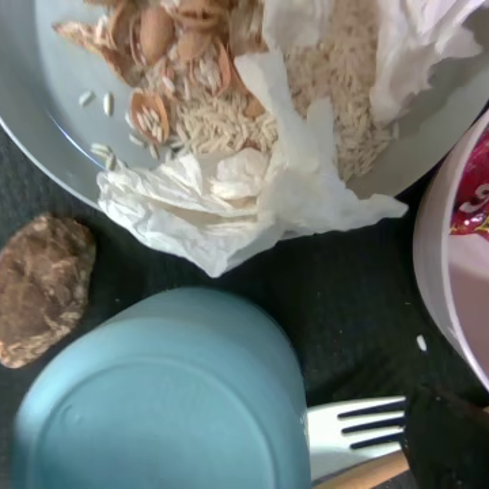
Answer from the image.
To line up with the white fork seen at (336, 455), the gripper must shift right.
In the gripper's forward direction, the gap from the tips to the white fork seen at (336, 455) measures 0.04 metres.
